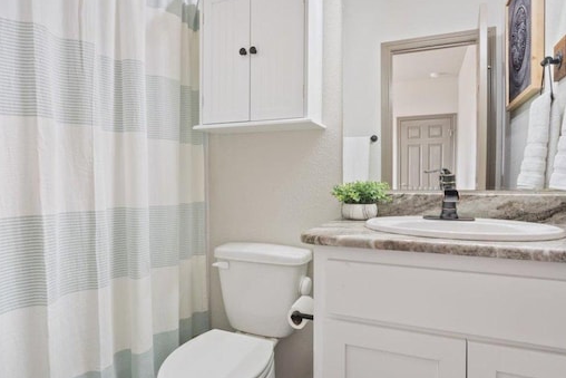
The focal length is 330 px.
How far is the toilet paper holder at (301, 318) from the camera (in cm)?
129.8
